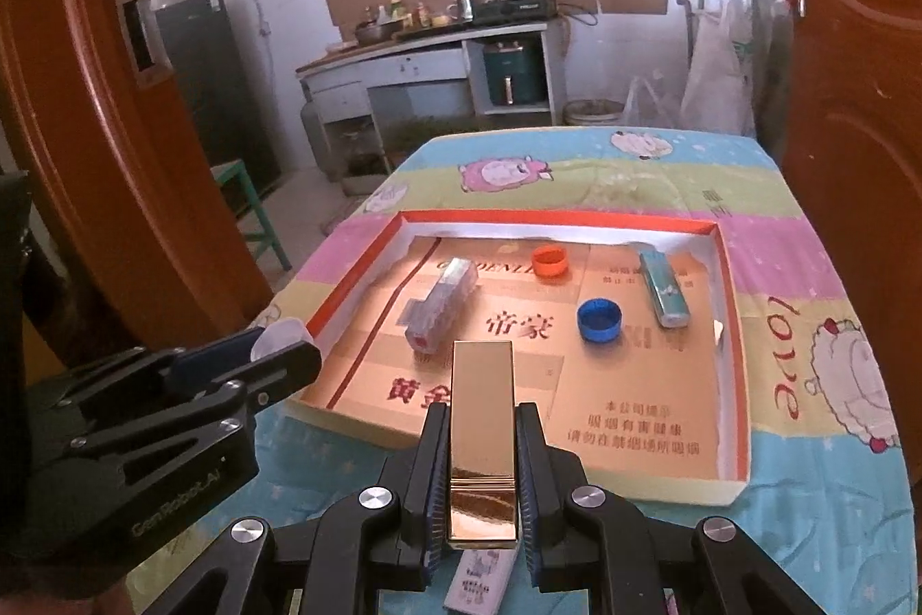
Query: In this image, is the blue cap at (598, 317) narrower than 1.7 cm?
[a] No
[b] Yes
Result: a
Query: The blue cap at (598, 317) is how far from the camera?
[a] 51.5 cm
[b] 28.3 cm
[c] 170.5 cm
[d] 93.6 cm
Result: b
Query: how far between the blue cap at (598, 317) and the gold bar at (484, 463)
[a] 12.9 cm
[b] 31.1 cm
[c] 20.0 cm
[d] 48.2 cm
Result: c
